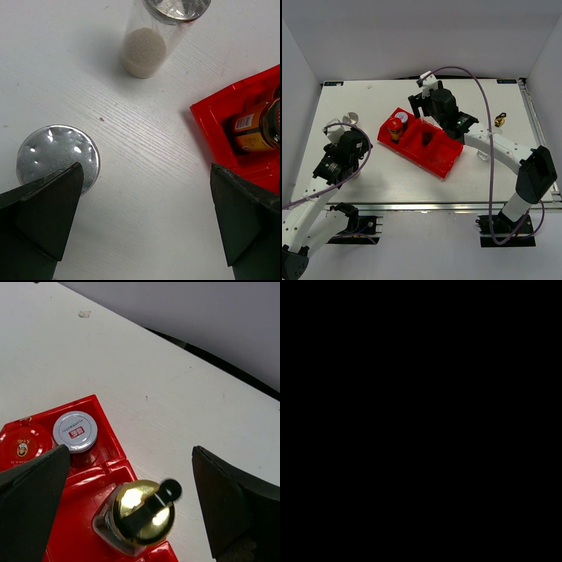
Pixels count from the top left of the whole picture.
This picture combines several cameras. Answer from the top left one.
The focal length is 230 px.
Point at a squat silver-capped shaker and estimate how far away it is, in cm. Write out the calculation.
Pixel: (58, 157)
Opposite edges: (18, 150), (99, 164)
Apparent size = sqrt((99 - 18)^2 + (164 - 150)^2) = 82 px
Real size: about 5.6 cm
Distance = focal length * real size / apparent size = 230 * 5.6 / 82 = 15.7 cm
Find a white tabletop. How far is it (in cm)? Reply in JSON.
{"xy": [146, 221], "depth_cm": 32.3}
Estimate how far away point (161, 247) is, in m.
0.326
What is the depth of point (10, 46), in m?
0.296
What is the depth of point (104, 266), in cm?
30.3
